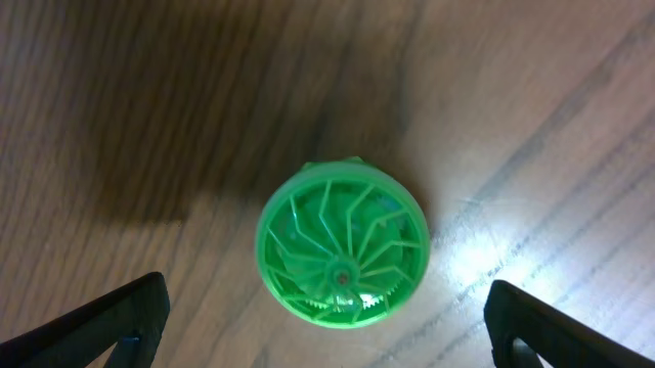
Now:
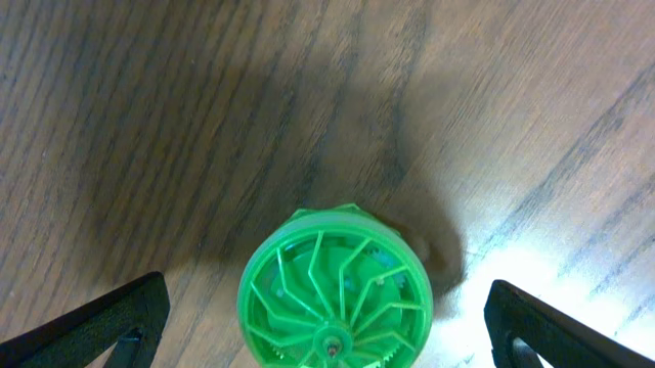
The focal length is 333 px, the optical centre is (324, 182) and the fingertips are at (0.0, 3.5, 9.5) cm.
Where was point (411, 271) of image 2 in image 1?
[411, 214]
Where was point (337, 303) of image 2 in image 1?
[345, 243]
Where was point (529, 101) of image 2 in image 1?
[524, 58]
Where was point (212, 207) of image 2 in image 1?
[226, 163]
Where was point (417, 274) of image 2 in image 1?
[416, 217]
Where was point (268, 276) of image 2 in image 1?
[282, 221]
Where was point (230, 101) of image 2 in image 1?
[241, 61]
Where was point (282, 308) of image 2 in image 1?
[296, 248]
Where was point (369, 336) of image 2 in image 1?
[374, 270]
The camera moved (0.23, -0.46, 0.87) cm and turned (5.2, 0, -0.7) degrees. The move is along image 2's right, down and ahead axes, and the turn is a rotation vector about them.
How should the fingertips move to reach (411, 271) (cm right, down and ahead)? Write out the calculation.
Match in image 1: (411, 214)
Lens distortion: small
Without the rotation = (411, 214) rotated by (-5.2, 0, 0.7) degrees = (412, 246)
Parallax in y = 246 − 271 = -25 px
Pixels from centre = 246 − 182 = 64 px
Depth = (focal length × move down − pixels from centre × move ahead) / parallax = (333 × (-0.46) − 64 × 0.87) / (-25) = (-153.18 − 55.68) / (-25) = -208.86 / (-25) = 8.4 cm
Right of the camera = (x − centre x) × depth / focal length = (411 − 324) × 8.4 / 333 = 2.2 cm
Down from the camera = (y − centre y) × depth / focal length = (271 − 182) × 8.4 / 333 = 2.2 cm
Offset = (right, down, depth) − fingertips = (2.2, 2.2, 8.4) − (0.0, 3.5, 9.5) = (2.2, -1.3, -1.1) cm
Between the fingers? maybe
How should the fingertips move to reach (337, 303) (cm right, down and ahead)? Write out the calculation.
Match in image 1: (345, 243)
Lens distortion: small
Without the rotation = (345, 243) rotated by (-5.2, 0, 0.7) degrees = (344, 275)
Parallax in y = 275 − 303 = -28 px
Pixels from centre = 275 − 182 = 93 px
Depth = (focal length × move down − pixels from centre × move ahead) / parallax = (333 × (-0.46) − 93 × 0.87) / (-28) = (-153.18 − 80.91) / (-28) = -234.09 / (-28) = 8.4 cm
Right of the camera = (x − centre x) × depth / focal length = (337 − 324) × 8.4 / 333 = 0.3 cm
Down from the camera = (y − centre y) × depth / focal length = (303 − 182) × 8.4 / 333 = 3.1 cm
Offset = (right, down, depth) − fingertips = (0.3, 3.1, 8.4) − (0.0, 3.5, 9.5) = (0.3, -0.4, -1.1) cm
Between the fingers? yes
